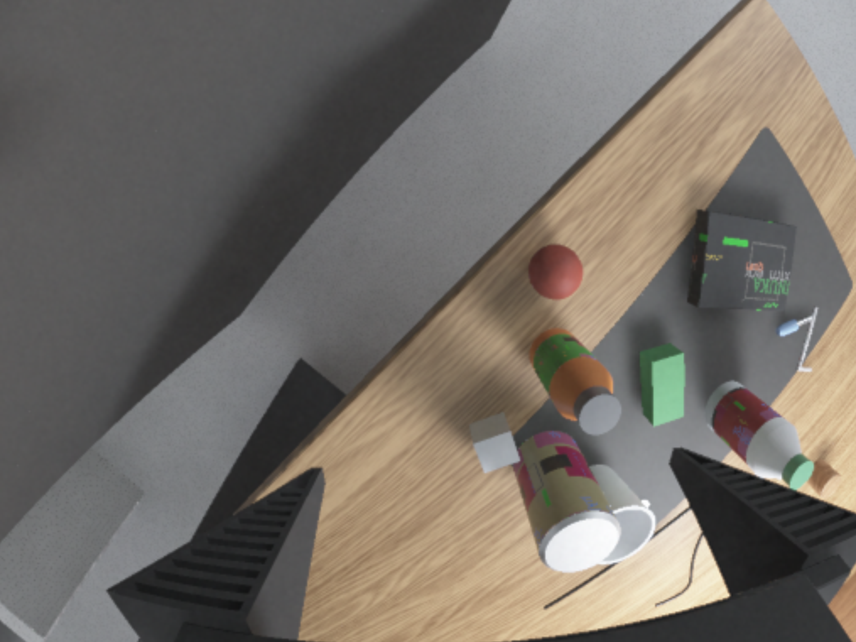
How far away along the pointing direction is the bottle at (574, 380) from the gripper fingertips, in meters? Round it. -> 0.17
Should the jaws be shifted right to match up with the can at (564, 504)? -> yep
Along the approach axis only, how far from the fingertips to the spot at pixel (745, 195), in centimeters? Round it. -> 25
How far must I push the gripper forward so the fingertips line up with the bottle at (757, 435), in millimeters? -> 171
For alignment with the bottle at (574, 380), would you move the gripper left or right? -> right
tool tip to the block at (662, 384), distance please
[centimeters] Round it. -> 31
